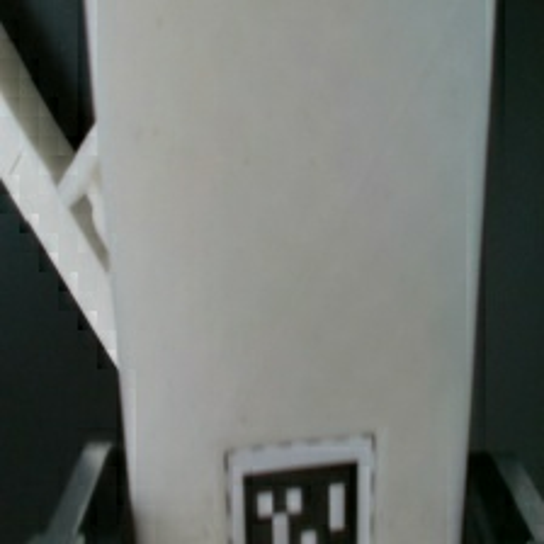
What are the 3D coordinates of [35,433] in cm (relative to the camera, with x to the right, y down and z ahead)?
(-16.2, 6.3, 25.9)

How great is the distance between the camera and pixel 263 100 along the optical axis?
0.060 metres

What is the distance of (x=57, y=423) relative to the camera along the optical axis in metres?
0.258

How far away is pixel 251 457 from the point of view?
0.226 feet

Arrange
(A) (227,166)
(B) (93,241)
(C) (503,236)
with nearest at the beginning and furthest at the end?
(A) (227,166)
(B) (93,241)
(C) (503,236)

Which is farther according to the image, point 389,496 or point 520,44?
point 520,44

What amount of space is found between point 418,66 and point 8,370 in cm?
28.0

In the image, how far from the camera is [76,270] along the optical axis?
205 millimetres

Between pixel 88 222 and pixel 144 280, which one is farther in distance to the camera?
pixel 88 222

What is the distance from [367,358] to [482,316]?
21.3 centimetres

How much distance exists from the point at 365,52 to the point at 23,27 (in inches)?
8.83

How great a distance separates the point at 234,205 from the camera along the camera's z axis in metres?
0.063

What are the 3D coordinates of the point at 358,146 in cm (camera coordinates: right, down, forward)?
(1.3, -1.1, 6.2)

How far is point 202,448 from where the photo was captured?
68 mm

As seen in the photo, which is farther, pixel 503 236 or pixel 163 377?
pixel 503 236

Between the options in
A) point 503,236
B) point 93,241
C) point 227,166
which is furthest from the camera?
point 503,236

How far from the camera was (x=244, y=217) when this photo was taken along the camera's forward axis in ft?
0.206

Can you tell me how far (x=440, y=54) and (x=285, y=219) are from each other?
0.028 meters

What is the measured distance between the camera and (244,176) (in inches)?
2.44

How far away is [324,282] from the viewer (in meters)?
0.065

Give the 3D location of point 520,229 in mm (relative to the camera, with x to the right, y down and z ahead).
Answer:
(150, -13, 235)

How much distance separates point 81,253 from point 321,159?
7.05 inches
